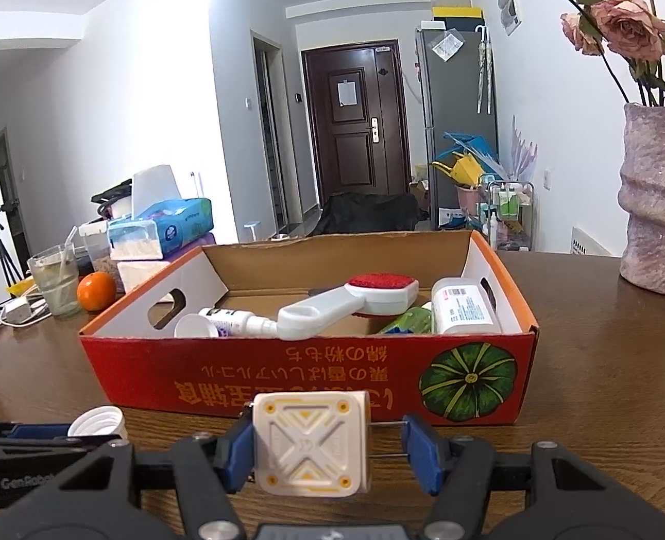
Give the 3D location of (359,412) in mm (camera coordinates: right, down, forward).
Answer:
(8, 45, 115)

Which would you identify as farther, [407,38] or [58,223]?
[407,38]

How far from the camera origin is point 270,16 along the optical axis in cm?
345.6

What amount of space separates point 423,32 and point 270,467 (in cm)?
312.8

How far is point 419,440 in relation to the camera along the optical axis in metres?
0.105

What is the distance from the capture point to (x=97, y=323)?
0.275 metres

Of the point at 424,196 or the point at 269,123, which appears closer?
the point at 269,123

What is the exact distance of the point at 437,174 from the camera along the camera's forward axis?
289.3 cm

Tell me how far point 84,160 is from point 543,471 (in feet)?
12.544

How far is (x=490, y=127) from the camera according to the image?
2642 millimetres

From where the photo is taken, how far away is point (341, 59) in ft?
13.882

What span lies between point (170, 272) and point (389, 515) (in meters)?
0.328

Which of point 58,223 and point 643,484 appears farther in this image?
point 58,223

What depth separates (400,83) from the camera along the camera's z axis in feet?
13.772

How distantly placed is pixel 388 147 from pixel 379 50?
1.269 metres

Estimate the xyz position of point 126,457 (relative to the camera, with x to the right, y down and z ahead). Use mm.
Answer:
(-48, 42, 72)

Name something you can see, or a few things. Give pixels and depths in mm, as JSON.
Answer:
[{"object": "box", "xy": [312, 375], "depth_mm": 224}, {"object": "white spray bottle", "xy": [240, 320], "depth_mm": 347}, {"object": "white square charger", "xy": [312, 444], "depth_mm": 112}, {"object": "red-and-white brush", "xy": [348, 302], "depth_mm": 262}, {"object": "cap", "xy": [98, 421], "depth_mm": 191}]

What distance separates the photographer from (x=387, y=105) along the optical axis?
4335mm
